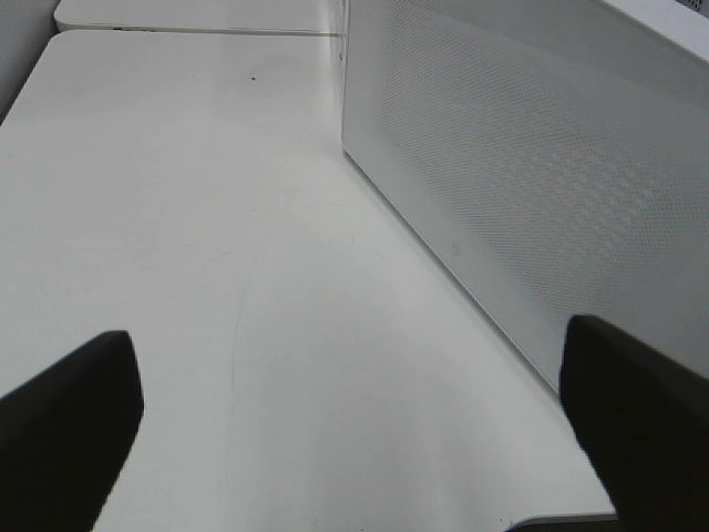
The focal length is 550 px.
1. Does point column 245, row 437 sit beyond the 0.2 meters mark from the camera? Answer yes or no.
Yes
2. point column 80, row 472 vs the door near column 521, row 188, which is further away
door near column 521, row 188
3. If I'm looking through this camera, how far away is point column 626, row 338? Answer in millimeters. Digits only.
107
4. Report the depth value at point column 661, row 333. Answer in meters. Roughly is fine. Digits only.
0.29
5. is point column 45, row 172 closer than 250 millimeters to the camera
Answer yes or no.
No
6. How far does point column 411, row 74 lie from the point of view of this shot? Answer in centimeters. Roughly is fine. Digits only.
40
